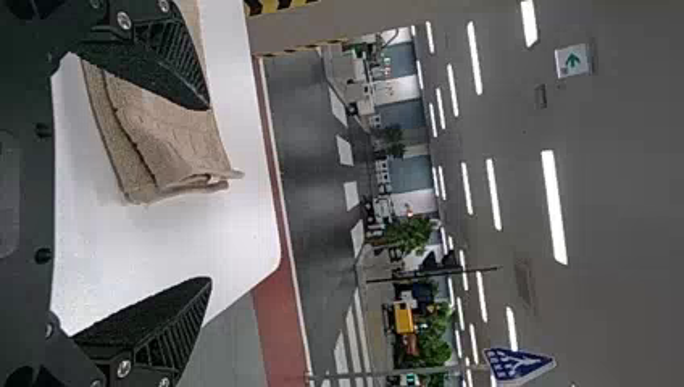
Query: please estimate depth for pixel <316, 320>
Result: I'd say 3.81 metres.
Query: please estimate depth for pixel <623, 170>
Result: I'd say 2.60 metres.
Query: please estimate depth for pixel <323, 289>
Result: I'd say 4.23 metres.
Query: please estimate depth for pixel <502, 312>
Result: I'd say 6.87 metres.
Query: please estimate depth for pixel <500, 178>
Result: I'd say 5.84 metres.
Query: please estimate depth for pixel <417, 162>
Result: I'd say 10.61 metres.
Query: Say how far pixel <623, 170> is from pixel <502, 312>.
Result: It's about 5.06 metres.
Query: How much distance separates the camera from pixel <634, 357>?
Result: That's 2.81 metres.
